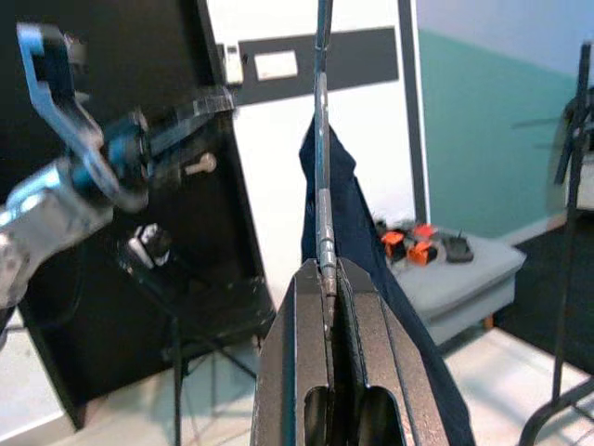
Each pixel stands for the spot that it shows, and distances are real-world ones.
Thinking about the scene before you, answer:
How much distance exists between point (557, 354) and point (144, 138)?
0.989m

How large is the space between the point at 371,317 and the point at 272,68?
1.257 metres

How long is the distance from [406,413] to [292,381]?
0.020 metres

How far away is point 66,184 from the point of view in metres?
0.303

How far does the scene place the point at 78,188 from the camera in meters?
0.306

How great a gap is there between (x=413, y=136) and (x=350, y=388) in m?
1.474

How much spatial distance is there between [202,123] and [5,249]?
195 millimetres

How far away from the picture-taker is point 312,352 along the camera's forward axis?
0.068m

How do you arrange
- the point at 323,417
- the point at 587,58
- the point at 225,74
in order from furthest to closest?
the point at 225,74 > the point at 587,58 > the point at 323,417

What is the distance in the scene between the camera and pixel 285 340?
0.074m

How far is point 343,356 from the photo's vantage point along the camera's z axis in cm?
7.7

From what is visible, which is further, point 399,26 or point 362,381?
point 399,26

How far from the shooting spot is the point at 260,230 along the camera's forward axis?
126.7 cm

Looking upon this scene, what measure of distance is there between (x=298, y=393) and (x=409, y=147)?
4.831ft

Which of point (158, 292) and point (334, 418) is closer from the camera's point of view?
point (334, 418)

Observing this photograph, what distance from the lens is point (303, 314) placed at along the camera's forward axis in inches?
3.04

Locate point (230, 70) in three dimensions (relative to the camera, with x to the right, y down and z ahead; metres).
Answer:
(-0.210, -0.461, 1.175)

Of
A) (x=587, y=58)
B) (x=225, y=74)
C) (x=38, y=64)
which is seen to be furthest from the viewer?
(x=225, y=74)

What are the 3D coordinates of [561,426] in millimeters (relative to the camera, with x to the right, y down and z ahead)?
(657, 520, 920)

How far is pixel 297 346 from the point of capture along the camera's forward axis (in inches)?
2.74

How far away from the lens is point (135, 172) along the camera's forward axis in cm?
28.8

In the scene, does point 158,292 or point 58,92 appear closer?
point 58,92

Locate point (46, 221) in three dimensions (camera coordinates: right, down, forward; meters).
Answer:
(-0.208, 0.004, 0.308)
